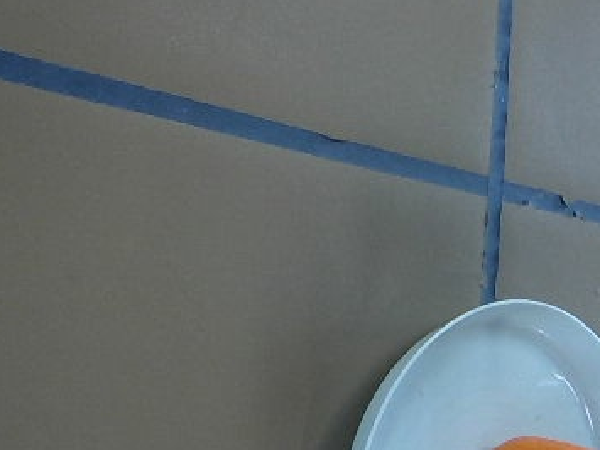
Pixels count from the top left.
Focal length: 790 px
Q: Does the spot at pixel (68,288) or the spot at pixel (376,186) sit farther from the camera?
A: spot at pixel (376,186)
Q: Could you estimate how far the spot at pixel (75,188) is from the camera, in cm? Number only.
A: 27.4
Q: Depth reading at the spot at pixel (460,61), in cm? Number only.
A: 38.1
Q: What's the length of the vector from the spot at pixel (75,188) to the spot at pixel (392,43), in cm? Number only.
A: 16.4
Q: Judging by depth only, is the spot at pixel (379,449) nearer to the viewer than the spot at pixel (46,190)?
A: No.
Q: I'd like the distance from the camera to the spot at pixel (392,43). (Unit: cm) Number only.
A: 35.9
